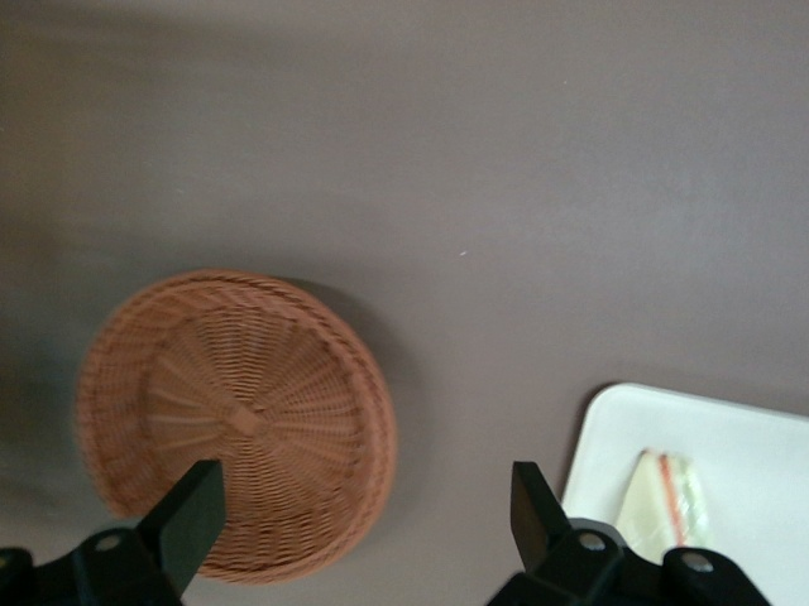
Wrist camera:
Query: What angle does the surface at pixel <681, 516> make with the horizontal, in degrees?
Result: Approx. 5 degrees
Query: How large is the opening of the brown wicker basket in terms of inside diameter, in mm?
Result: Approx. 270 millimeters
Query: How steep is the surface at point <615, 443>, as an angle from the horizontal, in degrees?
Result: Approx. 1 degree
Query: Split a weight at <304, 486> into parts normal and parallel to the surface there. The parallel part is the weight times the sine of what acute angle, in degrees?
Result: Approx. 3 degrees
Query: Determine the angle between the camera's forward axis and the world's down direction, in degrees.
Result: Approx. 11 degrees
